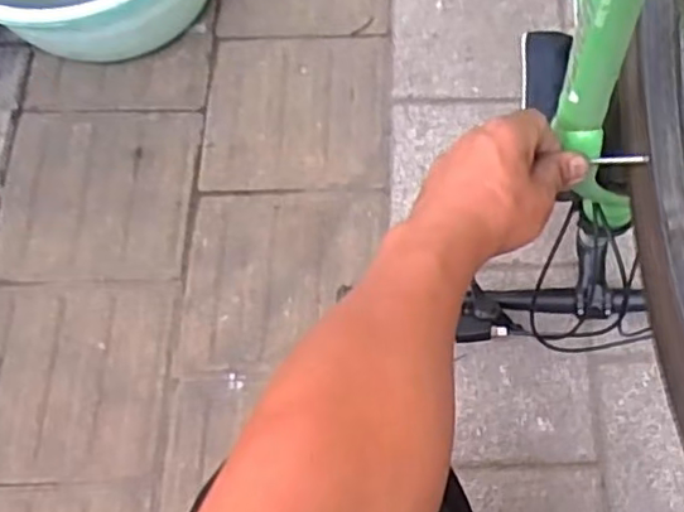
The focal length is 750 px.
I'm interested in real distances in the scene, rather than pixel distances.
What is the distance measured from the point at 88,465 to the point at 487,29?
0.764 m

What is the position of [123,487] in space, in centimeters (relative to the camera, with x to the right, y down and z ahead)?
(-23.9, 26.3, 89.0)

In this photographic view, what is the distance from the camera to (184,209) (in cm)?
102.9

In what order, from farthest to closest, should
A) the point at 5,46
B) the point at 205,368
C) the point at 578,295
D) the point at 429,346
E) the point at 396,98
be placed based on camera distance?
the point at 5,46, the point at 396,98, the point at 205,368, the point at 578,295, the point at 429,346

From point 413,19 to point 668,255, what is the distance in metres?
0.709

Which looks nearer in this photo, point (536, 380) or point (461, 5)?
point (536, 380)

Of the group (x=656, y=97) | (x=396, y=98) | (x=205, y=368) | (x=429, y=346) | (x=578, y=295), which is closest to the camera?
(x=429, y=346)

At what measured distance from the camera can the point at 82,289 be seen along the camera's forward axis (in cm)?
100.0

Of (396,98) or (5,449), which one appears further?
(396,98)

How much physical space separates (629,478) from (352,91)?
2.040 feet

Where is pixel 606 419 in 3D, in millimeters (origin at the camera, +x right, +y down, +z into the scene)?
(307, 189, 823)

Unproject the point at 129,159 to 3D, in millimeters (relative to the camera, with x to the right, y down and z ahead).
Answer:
(-267, -123, 1064)

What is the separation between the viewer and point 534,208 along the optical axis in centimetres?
47.5

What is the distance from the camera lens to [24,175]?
1079mm

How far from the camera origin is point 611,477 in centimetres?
79.8

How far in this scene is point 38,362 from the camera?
963 mm

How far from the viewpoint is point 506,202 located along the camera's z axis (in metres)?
0.462

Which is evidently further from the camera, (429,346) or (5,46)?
(5,46)

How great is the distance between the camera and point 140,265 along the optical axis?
0.999m

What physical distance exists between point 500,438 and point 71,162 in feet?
2.173

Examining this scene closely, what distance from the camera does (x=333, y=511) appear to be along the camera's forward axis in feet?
0.924

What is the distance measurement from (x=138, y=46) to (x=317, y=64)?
0.236 m

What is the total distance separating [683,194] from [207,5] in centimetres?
84.7
